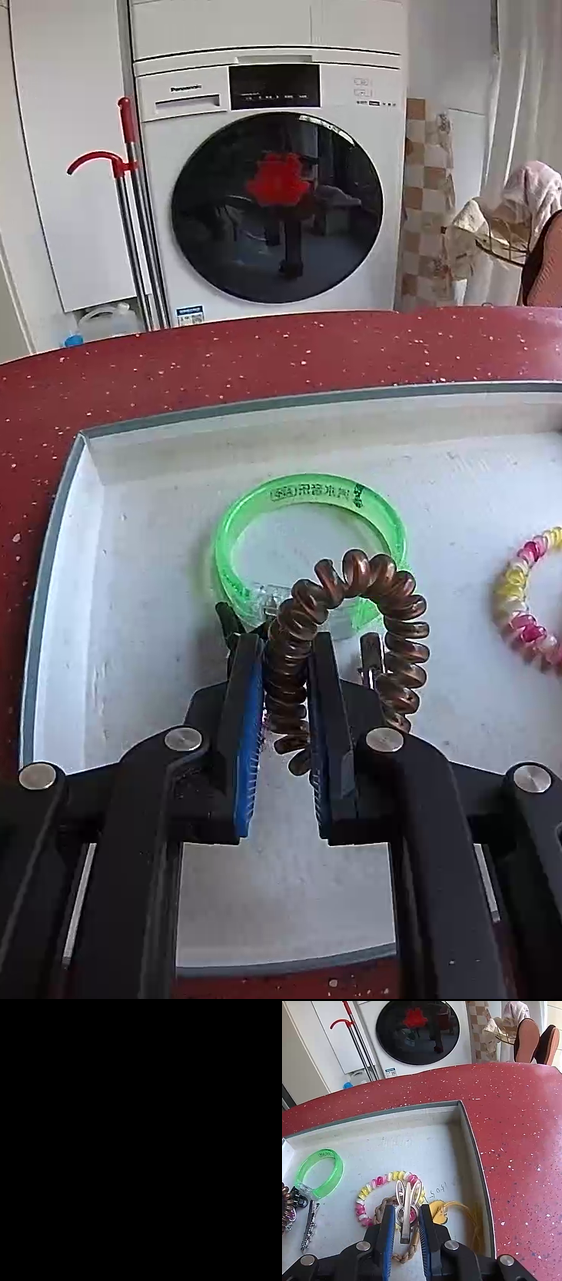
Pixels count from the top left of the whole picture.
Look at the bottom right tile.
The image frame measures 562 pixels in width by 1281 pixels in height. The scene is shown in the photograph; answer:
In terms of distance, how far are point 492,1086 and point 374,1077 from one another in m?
1.047

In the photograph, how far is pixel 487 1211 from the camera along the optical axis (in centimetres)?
12.8

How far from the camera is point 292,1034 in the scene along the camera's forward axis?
627 millimetres

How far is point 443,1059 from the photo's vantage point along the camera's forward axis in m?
1.121

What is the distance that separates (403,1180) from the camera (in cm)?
19.0

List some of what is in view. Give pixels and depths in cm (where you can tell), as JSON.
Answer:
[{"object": "yellow tasselled charm", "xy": [440, 1213], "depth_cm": 15.3}, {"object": "slim silver clip", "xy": [309, 1226], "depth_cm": 16.0}, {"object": "silver rabbit-eared hair clip", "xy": [408, 1199], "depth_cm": 13.0}, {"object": "brown tie", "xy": [288, 1206]}, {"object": "green bangle", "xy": [321, 1170]}]

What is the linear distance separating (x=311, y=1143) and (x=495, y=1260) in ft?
0.967

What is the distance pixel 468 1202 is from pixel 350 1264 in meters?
0.129

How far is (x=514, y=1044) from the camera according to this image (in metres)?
0.697

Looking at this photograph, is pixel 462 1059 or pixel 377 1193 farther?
pixel 462 1059

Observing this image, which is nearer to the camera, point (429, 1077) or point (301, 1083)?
point (429, 1077)

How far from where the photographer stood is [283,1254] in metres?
0.143

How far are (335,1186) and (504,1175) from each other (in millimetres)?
196

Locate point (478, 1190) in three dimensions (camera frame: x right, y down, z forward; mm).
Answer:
(51, 42, 152)

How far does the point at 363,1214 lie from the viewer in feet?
0.534

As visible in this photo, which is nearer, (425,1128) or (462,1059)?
(425,1128)

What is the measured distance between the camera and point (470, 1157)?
18.1 centimetres

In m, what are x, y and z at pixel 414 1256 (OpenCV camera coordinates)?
(-0.005, 0.100, 0.136)
